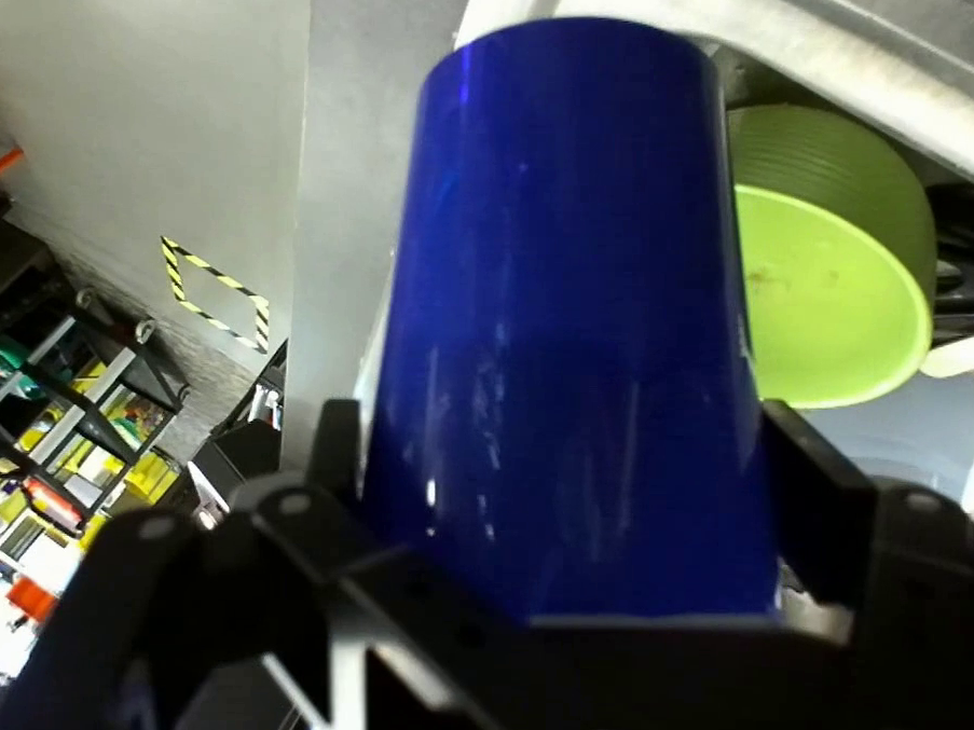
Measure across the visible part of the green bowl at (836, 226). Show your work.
Physical size ≈ 12.5 cm
Edge pixels: (823, 111), (855, 402)
Size in the image = √((855 - 823)² + (402 - 111)²) = 293 px
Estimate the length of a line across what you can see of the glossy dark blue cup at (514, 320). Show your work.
Physical size ≈ 6.4 cm
Edge pixels: (387, 324), (744, 313)
Size in the image = √((744 - 387)² + (324 - 313)²) = 357 px
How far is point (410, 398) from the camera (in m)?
0.138
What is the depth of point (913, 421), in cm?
38.3
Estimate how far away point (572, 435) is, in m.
0.123
